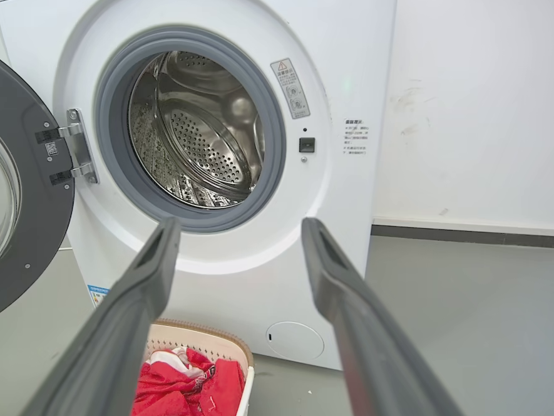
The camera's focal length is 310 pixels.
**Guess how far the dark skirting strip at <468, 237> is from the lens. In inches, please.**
About 43.1 inches.

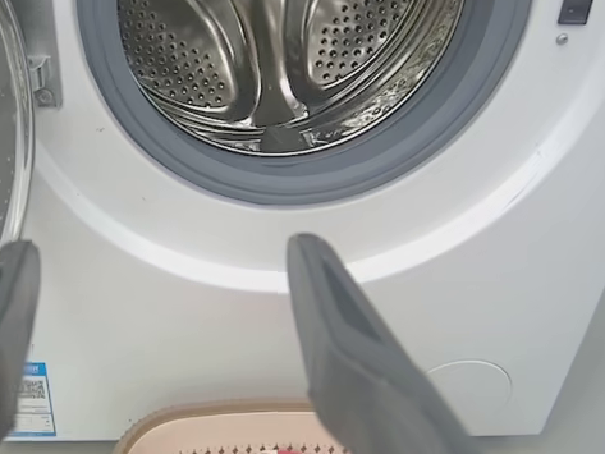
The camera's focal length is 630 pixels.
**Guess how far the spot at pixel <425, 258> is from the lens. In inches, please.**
About 23.3 inches.

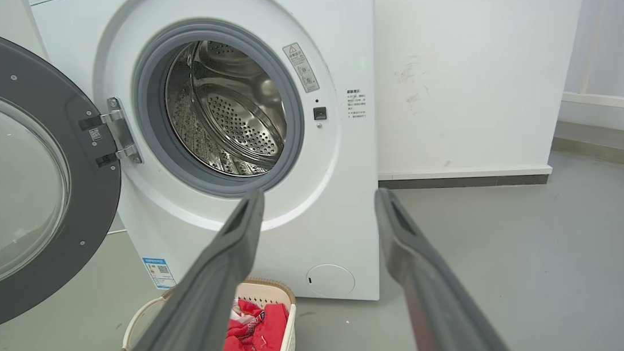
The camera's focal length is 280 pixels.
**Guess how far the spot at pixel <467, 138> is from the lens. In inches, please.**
About 41.2 inches.

